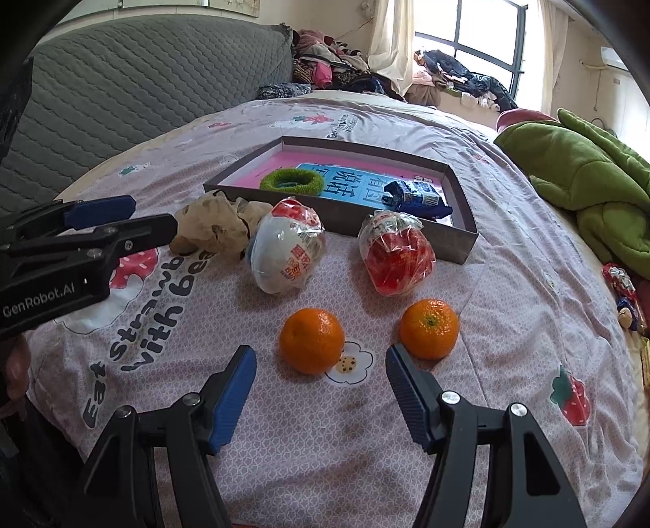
Question: Is less or more of the cream scrunchie found on the photo's left half than on its right half?
A) more
B) less
Answer: A

Question: Seen from the camera, does reaching the red toy egg at (396, 252) from its left put the hand between the cream scrunchie and the red toy egg at (396, 252)?
A) no
B) yes
Answer: B

Question: If you number the objects in this photo along a horizontal line so that the red toy egg at (396, 252) gets a smaller number than the blue-and-white toy egg at (287, 258), do you start counting from the right or left?
A) right
B) left
Answer: A

Question: Imagine walking toward the camera from a point far beyond both objects along its line of sight. Which would you reach first, the cream scrunchie or the blue packet at (414, 197)?
A) the cream scrunchie
B) the blue packet
Answer: B

Question: If they were exactly equal in size, which would fill more of the frame: the blue packet at (414, 197) or the cream scrunchie?
A) the cream scrunchie
B) the blue packet
Answer: A

